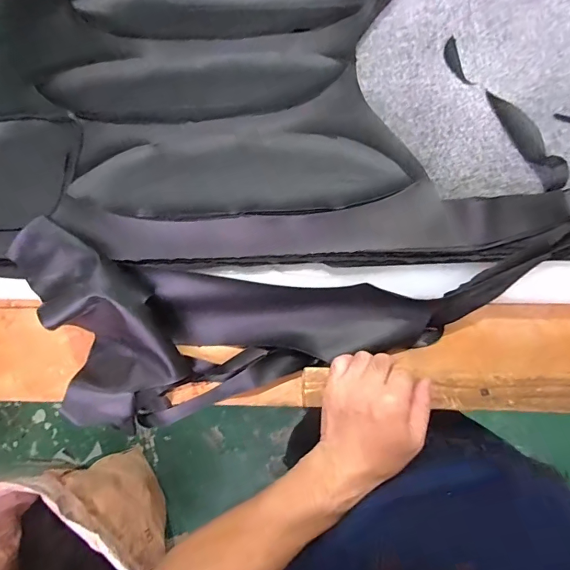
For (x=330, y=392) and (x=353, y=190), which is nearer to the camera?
(x=330, y=392)

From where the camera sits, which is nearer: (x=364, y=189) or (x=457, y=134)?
(x=364, y=189)

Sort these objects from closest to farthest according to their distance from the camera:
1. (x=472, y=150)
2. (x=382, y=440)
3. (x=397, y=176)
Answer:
(x=382, y=440)
(x=397, y=176)
(x=472, y=150)

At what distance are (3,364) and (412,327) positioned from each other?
18.00 inches

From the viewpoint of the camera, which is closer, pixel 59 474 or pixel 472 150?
pixel 472 150

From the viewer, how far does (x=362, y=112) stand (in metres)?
0.457

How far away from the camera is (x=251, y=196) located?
43.7cm

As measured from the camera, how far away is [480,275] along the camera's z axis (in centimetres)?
43.4

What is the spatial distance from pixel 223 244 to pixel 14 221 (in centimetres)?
21.9

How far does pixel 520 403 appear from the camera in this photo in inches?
16.08

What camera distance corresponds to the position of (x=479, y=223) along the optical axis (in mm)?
415

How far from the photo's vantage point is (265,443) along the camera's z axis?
4.506ft

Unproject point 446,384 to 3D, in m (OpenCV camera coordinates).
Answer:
(0.160, 0.099, 0.413)

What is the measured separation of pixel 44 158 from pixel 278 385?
356 mm

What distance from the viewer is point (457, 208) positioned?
417 mm

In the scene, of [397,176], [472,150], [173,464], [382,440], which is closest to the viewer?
[382,440]

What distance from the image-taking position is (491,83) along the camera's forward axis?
0.513 m

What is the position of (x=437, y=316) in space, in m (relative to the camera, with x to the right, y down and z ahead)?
(0.161, 0.034, 0.441)

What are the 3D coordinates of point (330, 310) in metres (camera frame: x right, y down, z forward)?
(0.049, 0.028, 0.452)

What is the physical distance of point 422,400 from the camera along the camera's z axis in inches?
15.12

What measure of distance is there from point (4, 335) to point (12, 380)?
56 millimetres

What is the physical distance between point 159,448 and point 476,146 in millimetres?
1295

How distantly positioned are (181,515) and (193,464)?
15.4cm
